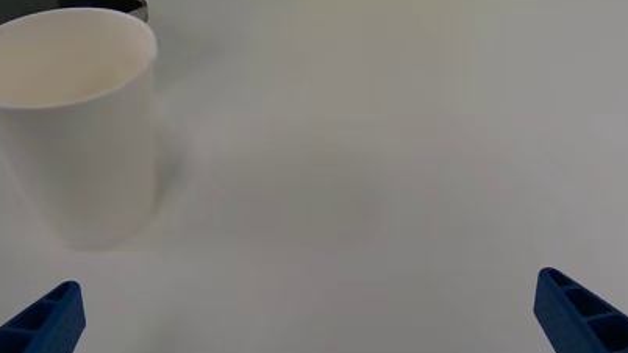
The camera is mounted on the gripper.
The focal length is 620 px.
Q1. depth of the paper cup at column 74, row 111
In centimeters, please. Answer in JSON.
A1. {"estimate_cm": 20.7}

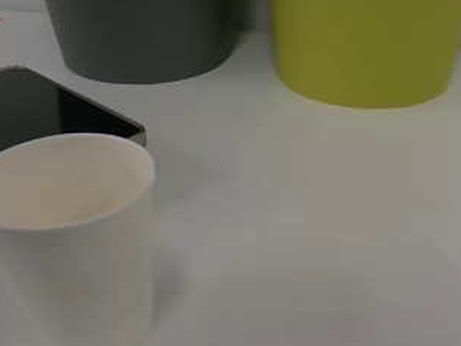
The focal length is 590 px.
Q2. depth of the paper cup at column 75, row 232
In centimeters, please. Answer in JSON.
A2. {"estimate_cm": 20.7}

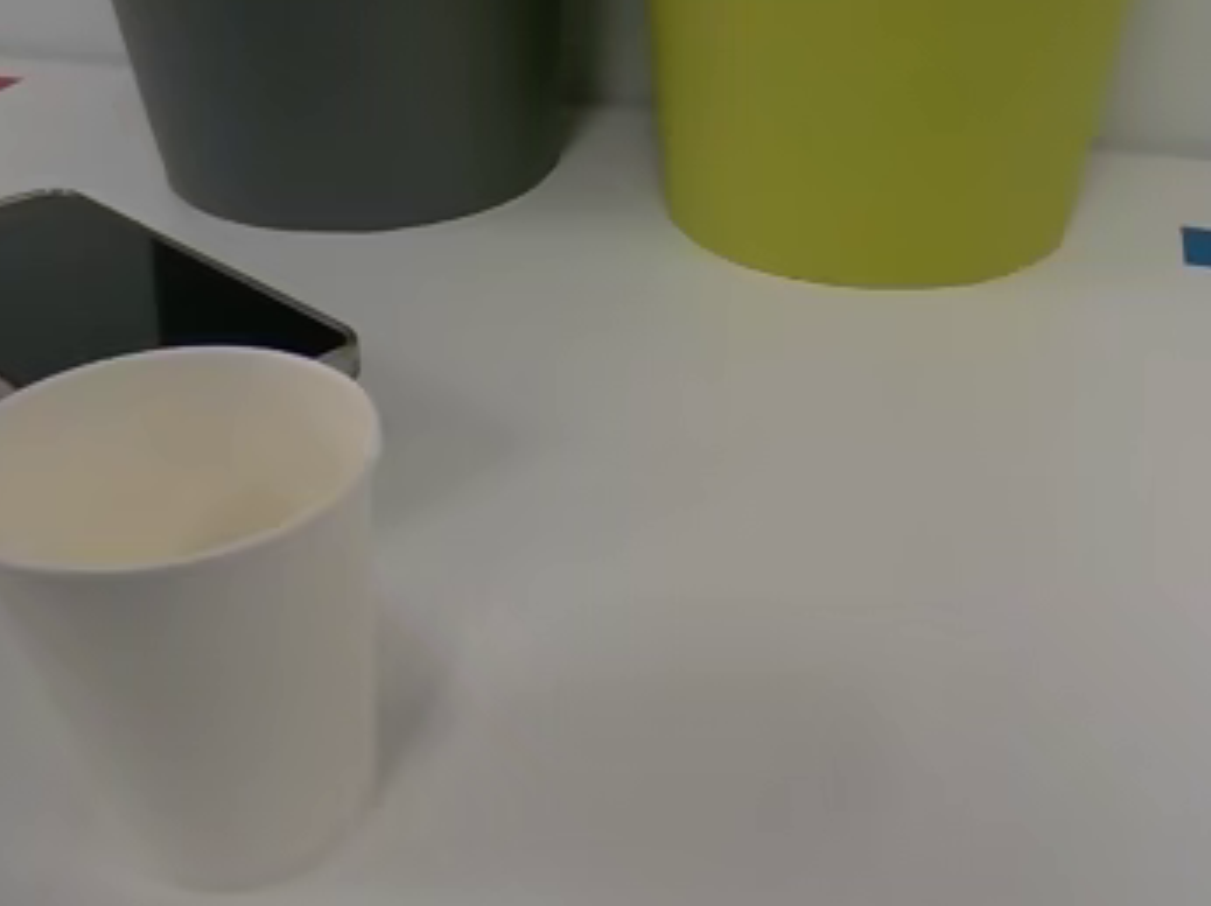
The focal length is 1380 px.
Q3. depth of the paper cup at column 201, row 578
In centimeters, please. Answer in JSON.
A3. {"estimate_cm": 20.7}

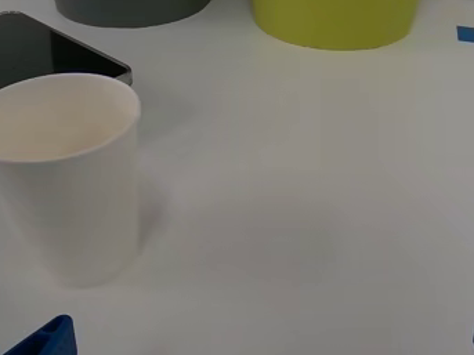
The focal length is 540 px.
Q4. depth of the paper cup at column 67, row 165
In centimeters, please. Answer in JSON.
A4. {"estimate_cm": 20.7}

